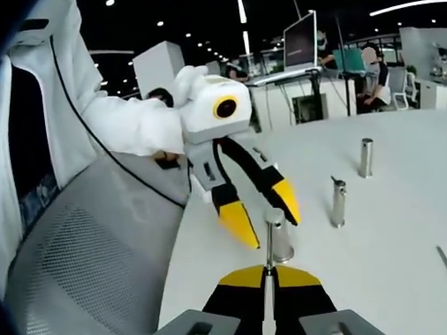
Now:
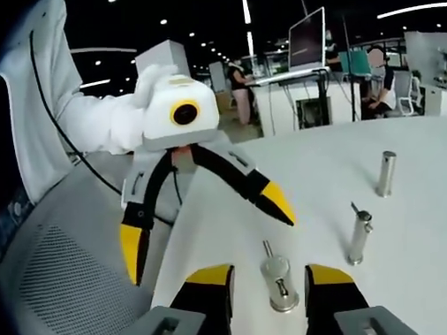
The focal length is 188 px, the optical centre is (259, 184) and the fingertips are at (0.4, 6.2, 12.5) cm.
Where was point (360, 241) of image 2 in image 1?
[339, 205]
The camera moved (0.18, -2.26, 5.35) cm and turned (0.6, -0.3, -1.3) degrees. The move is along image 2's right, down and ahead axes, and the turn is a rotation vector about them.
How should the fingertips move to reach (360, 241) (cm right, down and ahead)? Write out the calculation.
Match in image 1: (339, 205)
Lens distortion: too large to triangulate
Estimated depth: about 14.3 cm
Right of the camera: about 8.9 cm
Down from the camera: about 5.0 cm
From the fingertips = (right, down, depth) - fingertips = (8.9, 5.0, 14.3) - (0.4, 6.2, 12.5) = (8.5, -1.2, 1.8) cm
If I closed now, would that point be between the fingertips? no
